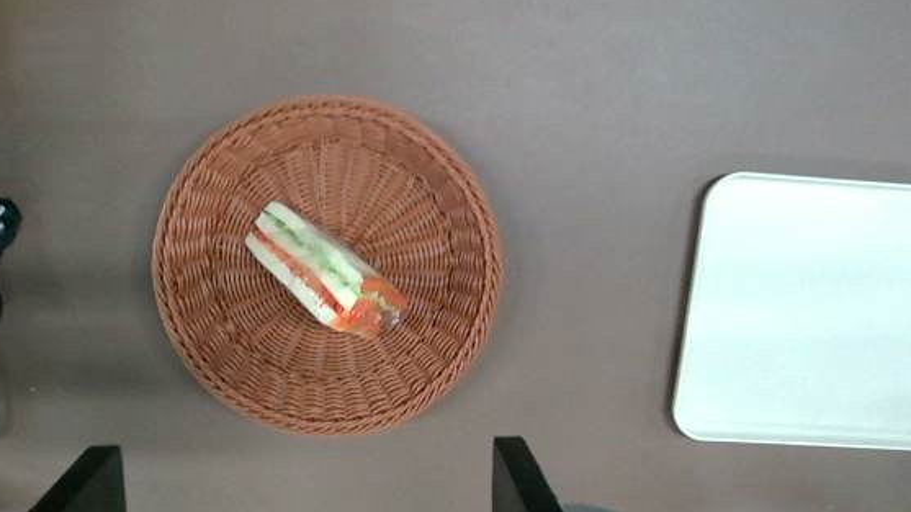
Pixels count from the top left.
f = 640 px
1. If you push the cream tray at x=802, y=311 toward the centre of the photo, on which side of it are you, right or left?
right
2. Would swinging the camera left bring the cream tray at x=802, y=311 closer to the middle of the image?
no
